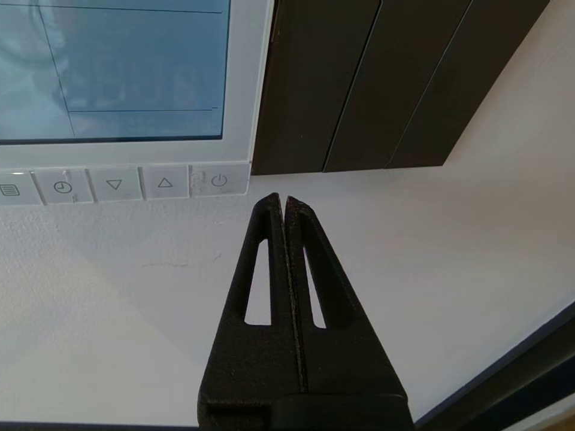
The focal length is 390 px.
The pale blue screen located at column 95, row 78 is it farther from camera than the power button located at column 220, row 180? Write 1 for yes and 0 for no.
0
